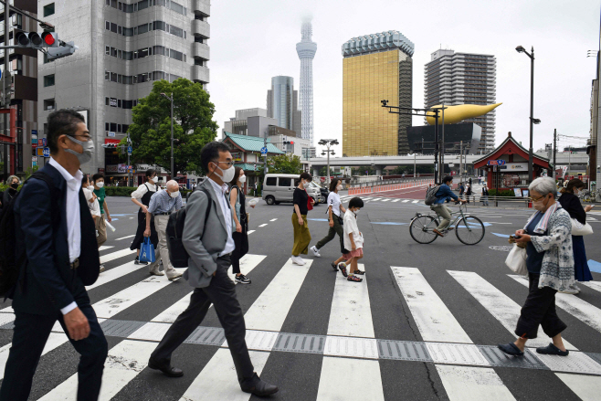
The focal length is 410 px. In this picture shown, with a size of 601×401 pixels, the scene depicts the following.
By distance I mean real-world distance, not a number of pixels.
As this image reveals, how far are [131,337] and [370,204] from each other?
92.0 ft

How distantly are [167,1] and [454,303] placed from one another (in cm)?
6161

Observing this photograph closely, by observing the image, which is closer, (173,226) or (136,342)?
(173,226)

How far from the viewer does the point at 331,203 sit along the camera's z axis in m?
8.16

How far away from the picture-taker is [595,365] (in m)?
3.65

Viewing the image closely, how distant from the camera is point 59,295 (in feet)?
7.12

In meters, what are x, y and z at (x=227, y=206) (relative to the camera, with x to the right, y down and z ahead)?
(-0.61, 0.05, 3.42)

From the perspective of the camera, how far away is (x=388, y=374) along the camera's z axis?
3.42 metres

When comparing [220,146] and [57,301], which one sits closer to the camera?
[57,301]

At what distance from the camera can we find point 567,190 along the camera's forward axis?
609 cm

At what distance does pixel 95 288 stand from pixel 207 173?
3961 mm

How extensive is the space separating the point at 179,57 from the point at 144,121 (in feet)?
64.6

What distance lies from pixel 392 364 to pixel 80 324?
2568 millimetres

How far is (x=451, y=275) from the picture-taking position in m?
7.22

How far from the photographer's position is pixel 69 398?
9.71 ft

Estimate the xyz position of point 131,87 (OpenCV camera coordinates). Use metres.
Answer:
(-23.72, -15.85, 56.94)

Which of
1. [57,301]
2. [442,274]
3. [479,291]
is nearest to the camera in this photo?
[57,301]

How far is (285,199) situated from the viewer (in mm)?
27797

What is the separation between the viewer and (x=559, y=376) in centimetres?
343

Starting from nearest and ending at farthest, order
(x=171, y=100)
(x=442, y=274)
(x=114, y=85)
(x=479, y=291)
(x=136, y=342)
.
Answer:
1. (x=136, y=342)
2. (x=479, y=291)
3. (x=442, y=274)
4. (x=171, y=100)
5. (x=114, y=85)

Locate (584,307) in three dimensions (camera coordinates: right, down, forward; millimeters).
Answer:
(3791, 1429, 5438)

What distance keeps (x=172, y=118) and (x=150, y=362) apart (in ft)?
122
